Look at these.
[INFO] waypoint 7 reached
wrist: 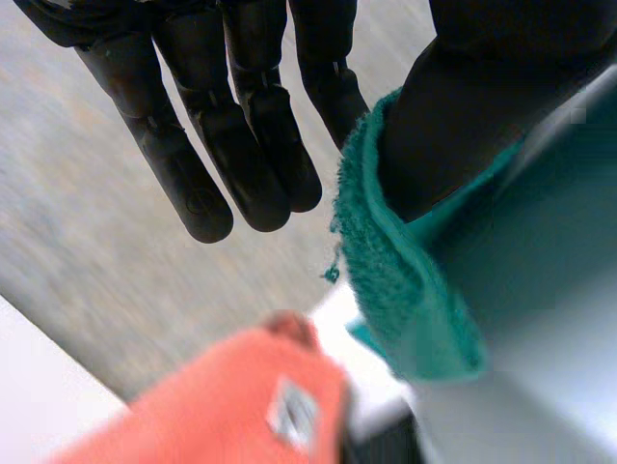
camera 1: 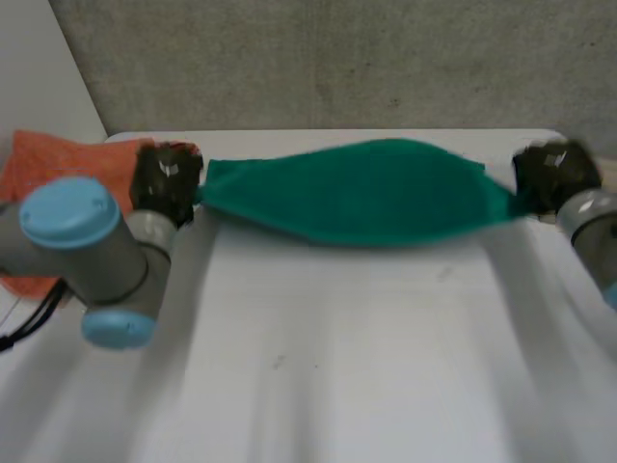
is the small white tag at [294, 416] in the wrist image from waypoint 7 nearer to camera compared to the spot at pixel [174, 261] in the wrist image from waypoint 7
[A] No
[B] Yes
B
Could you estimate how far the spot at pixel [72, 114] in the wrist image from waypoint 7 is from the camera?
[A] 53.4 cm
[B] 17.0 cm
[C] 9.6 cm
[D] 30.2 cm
A
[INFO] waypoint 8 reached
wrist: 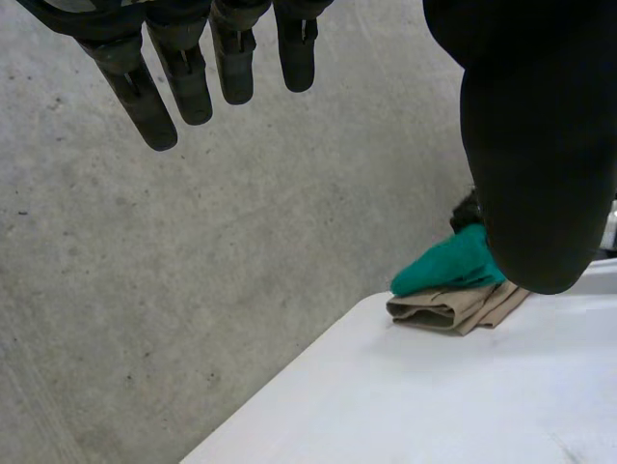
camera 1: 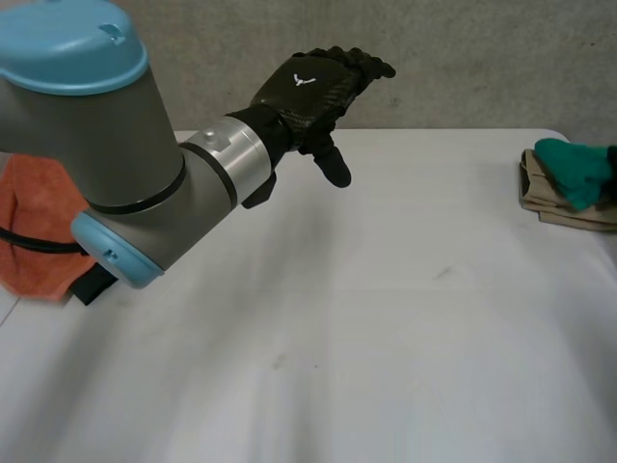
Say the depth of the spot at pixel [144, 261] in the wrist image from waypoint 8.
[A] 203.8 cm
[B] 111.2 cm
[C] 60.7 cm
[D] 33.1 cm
C
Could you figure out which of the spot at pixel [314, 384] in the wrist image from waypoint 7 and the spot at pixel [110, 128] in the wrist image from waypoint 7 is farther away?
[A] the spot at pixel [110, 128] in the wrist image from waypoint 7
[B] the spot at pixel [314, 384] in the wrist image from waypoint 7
A
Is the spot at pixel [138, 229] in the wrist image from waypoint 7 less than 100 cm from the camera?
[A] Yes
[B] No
A
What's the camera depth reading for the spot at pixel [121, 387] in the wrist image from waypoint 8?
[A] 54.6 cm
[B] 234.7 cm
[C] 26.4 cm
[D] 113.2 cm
A
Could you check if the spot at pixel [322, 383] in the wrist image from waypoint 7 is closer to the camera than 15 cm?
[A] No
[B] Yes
A
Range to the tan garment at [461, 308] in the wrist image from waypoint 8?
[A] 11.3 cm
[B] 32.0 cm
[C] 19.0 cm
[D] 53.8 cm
D
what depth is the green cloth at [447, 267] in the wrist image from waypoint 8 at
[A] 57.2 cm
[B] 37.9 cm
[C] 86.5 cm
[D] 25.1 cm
A
